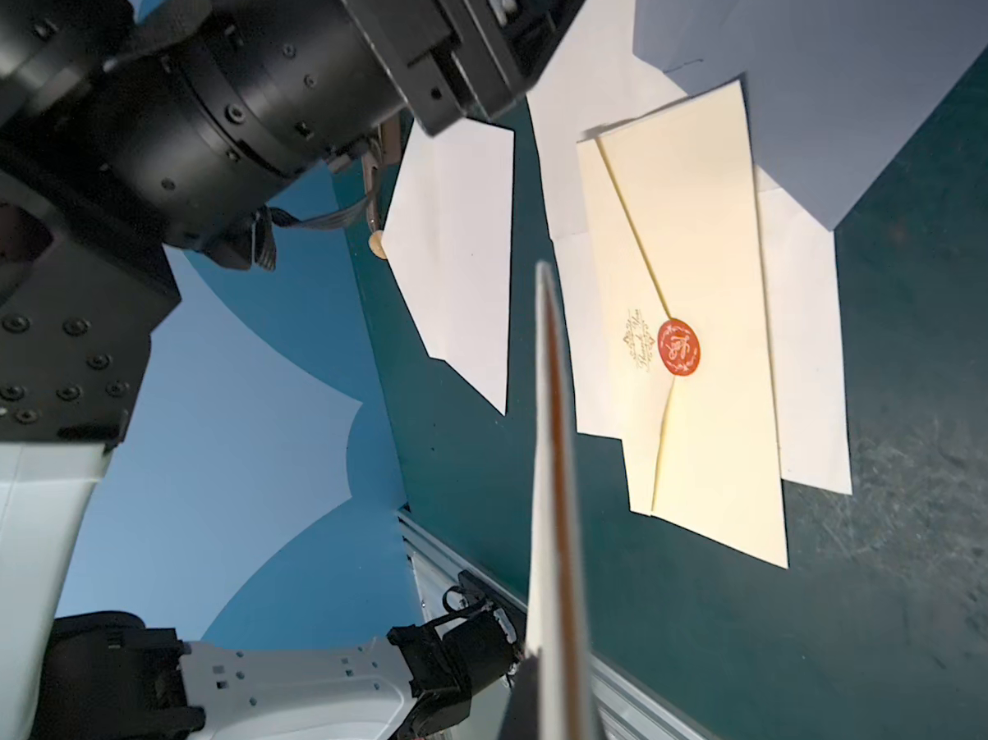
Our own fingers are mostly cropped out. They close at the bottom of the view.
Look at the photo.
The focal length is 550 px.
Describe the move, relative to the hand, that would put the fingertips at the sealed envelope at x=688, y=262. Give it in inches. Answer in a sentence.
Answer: Move the gripper 2.9 in right, 0.5 in up and 8.5 in forward.
